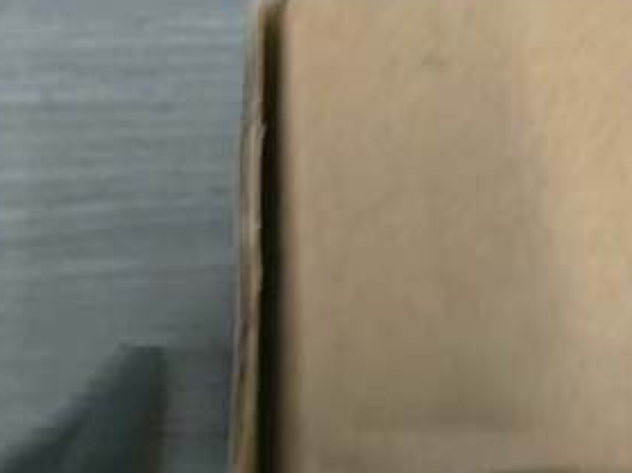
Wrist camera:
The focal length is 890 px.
Query: In this picture, how far from the camera is pixel (30, 419)? A rough figure will do. Write numbers in words.
Result: sixteen centimetres
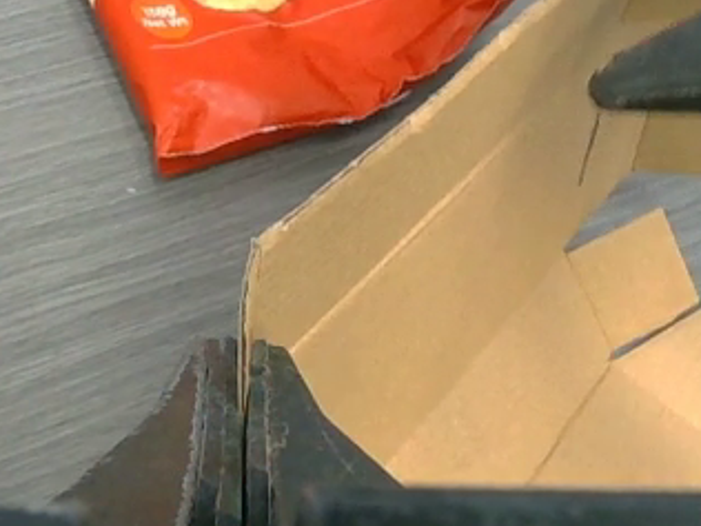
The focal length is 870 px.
Query: In this picture, how far from the camera is pixel (293, 302)? A rough figure will do. Write numbers in words.
Result: sixteen centimetres
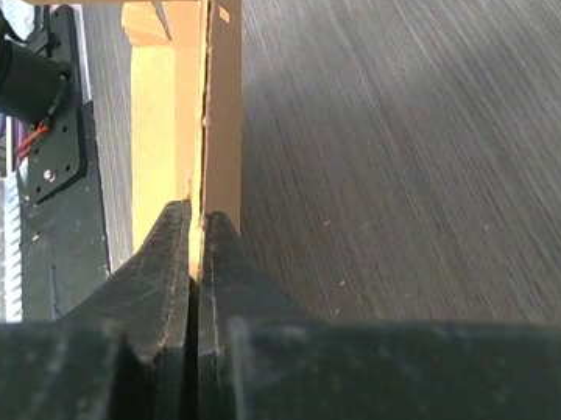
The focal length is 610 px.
Query: In this picture, how far from the camera is pixel (158, 58)? A rough figure will do. Write numbers in words.
Result: thirty-one centimetres
